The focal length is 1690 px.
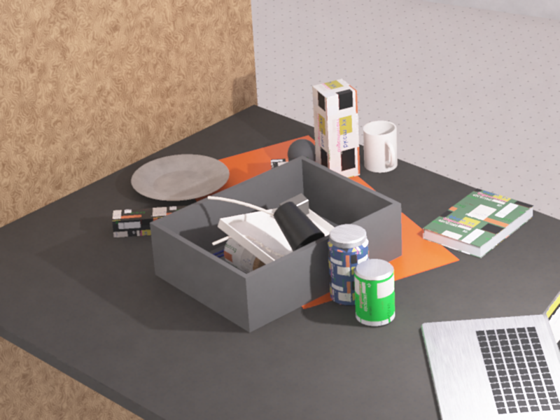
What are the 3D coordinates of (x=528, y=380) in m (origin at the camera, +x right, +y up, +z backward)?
(0.441, -0.302, -2.985)

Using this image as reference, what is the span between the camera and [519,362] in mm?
3035

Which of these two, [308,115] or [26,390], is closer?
[26,390]

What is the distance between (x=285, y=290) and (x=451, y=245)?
1.319ft

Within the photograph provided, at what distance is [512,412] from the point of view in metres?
2.903

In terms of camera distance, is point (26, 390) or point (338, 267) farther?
point (26, 390)

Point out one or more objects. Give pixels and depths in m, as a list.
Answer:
- can (374,292): 3.143 m
- box (337,127): 3.638 m

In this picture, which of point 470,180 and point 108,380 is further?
point 470,180

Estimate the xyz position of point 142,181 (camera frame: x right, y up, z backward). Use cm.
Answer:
(-30.4, 6.3, -372.1)

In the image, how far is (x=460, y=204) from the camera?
3524mm

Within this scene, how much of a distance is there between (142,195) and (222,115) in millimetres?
397

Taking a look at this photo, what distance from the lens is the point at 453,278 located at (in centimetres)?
332.2

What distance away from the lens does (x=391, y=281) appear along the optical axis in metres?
3.152

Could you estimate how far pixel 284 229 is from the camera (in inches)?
127.65

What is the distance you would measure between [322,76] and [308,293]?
9.294 feet

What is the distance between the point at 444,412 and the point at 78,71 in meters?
1.201

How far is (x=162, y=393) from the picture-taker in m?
3.031

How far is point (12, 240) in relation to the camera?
3.550 m
